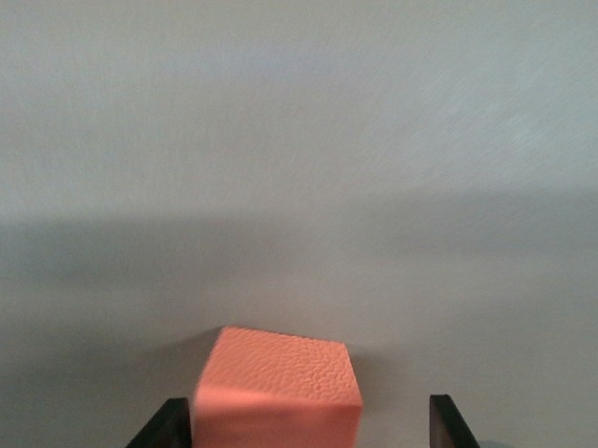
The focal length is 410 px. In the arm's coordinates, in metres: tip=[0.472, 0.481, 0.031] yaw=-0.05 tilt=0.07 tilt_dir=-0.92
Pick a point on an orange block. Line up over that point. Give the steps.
Orange block: pixel (280, 413)
Spot straight below the gripper: (312, 401)
Offset right in the image: about -0.011 m
Offset up in the image: about 0.003 m
Image right, in the arm's axes = (cos(yaw), sin(yaw)) = (cos(-0.05), sin(-0.05)) = (0.999, -0.050)
Image up, in the arm's axes = (-sin(yaw), cos(yaw)) = (0.050, 0.999)
Move = offset right * image right + offset up * image up = -0.011 * (0.999, -0.050) + 0.003 * (0.050, 0.999) = (-0.011, 0.004) m
Goal = tip + move = (0.472, 0.481) + (-0.011, 0.004) = (0.461, 0.485) m
Distance to move = sqrt((-0.011)^2 + 0.004^2) = 0.012 m
Lined up to begin with (within 0.02 m)? 0.012 < 0.02, so yes
